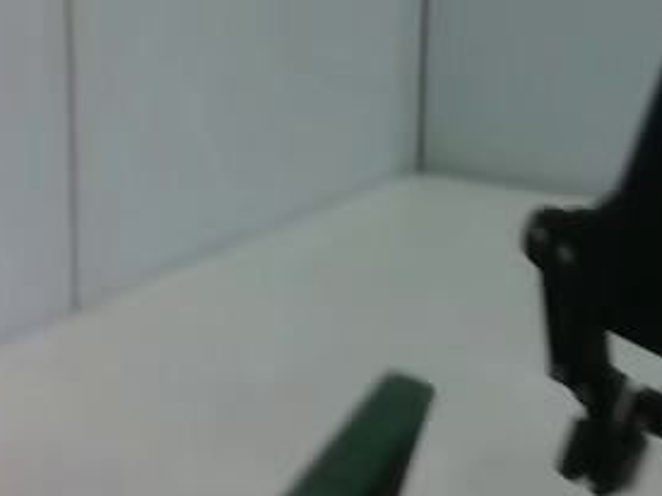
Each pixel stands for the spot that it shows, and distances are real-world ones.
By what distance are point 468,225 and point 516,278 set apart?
0.355 feet

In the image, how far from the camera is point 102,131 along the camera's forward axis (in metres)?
0.73

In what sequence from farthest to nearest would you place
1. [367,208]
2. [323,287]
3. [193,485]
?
[367,208], [323,287], [193,485]

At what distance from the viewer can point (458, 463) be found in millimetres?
584

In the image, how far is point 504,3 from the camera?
981 millimetres

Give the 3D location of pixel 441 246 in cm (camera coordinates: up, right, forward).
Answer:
(0.1, 6.6, 87.3)

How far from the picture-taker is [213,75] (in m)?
0.80

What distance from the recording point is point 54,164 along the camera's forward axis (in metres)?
0.70

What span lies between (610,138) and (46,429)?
0.50 m

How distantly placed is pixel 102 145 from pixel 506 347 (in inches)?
8.78

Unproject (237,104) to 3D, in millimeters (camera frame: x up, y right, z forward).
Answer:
(81, -53, 829)

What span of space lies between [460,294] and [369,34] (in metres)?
0.23

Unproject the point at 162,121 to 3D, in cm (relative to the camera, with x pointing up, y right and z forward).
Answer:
(6.6, -8.8, 77.1)

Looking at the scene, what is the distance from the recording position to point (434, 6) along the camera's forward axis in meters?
1.00

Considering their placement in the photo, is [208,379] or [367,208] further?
[367,208]

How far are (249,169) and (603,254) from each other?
450 mm

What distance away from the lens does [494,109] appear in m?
1.01

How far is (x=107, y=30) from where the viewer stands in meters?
0.72

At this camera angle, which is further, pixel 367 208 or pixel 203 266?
pixel 367 208

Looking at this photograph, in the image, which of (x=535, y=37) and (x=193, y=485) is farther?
(x=535, y=37)

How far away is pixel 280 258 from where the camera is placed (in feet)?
2.76

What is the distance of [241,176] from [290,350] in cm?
17.5

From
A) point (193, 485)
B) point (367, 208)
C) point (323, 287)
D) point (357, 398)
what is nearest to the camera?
point (193, 485)
